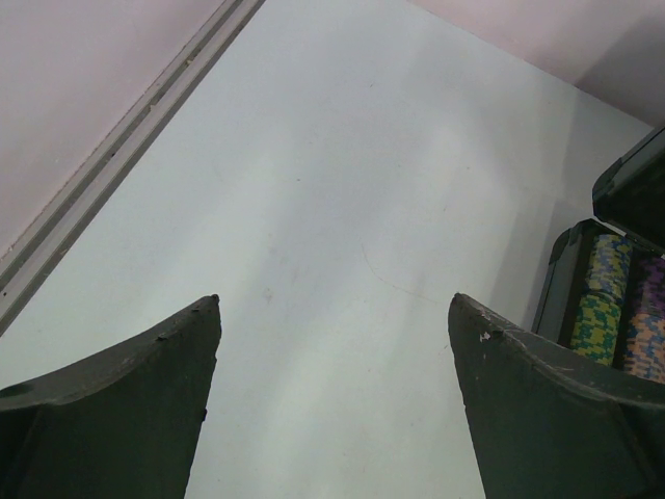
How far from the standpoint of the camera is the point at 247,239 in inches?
16.54

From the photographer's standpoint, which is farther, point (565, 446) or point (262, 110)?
point (262, 110)

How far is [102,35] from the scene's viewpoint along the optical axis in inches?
15.68

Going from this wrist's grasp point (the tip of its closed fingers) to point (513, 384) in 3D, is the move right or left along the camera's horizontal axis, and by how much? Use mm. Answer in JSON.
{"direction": "right", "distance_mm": 38}

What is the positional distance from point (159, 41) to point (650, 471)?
0.543 meters

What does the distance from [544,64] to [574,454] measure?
67.4cm

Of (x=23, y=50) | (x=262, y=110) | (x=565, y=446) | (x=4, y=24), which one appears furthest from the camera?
(x=262, y=110)

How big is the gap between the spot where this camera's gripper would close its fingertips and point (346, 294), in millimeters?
273

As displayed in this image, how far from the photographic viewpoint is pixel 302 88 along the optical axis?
506mm

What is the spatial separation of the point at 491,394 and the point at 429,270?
0.348 metres

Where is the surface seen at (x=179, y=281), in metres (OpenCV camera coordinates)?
(-0.134, 0.028, 0.391)

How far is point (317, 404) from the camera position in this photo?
14.81 inches

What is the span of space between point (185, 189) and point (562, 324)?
370mm

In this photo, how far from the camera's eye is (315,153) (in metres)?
0.474

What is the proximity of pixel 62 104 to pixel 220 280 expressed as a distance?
0.673 feet

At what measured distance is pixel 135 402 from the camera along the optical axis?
0.287 feet

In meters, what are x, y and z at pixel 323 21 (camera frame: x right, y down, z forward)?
(-0.011, -0.284, 0.555)

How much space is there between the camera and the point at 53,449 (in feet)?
0.205

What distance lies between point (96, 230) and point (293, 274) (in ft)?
0.582

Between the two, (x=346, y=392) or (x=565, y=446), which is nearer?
(x=565, y=446)

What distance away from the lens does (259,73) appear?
1.644 ft

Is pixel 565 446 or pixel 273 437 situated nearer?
pixel 565 446

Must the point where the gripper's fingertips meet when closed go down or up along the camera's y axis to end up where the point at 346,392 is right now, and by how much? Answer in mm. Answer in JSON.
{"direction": "down", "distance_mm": 104}

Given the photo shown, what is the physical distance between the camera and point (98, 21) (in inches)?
15.28

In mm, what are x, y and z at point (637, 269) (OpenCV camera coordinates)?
(302, 20, 435)

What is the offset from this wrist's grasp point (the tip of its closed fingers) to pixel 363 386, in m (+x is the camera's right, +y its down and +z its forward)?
(0.027, 0.100, 0.241)

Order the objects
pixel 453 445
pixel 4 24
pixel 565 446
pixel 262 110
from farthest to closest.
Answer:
pixel 262 110 → pixel 453 445 → pixel 4 24 → pixel 565 446
